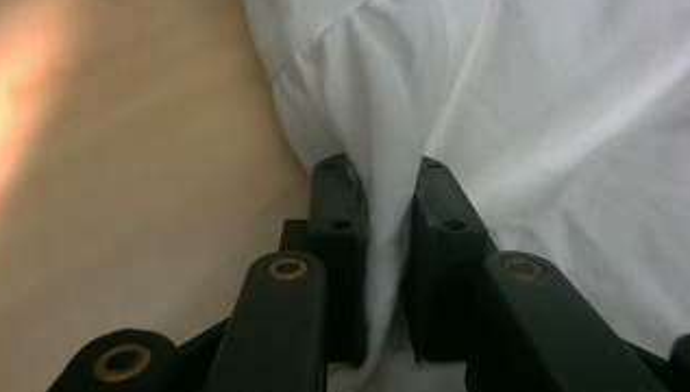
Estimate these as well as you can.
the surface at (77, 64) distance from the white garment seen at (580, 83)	13.9 cm
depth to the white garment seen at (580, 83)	12.0 cm
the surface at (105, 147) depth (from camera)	12.4 cm
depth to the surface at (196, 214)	11.7 cm
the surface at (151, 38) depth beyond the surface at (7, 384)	3.7 cm
